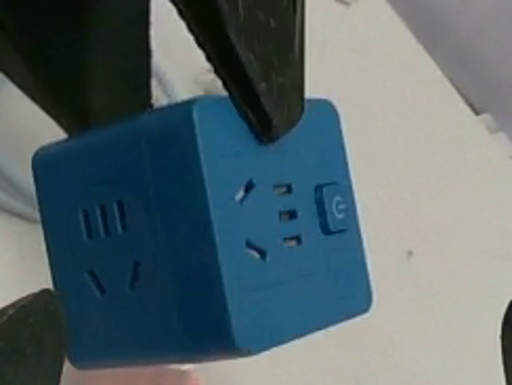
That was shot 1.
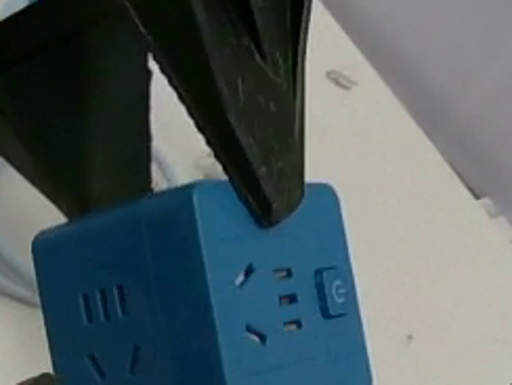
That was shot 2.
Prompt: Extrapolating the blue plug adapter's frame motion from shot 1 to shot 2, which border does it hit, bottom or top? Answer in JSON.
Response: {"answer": "bottom"}

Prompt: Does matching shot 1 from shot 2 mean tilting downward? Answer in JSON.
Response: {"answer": "yes"}

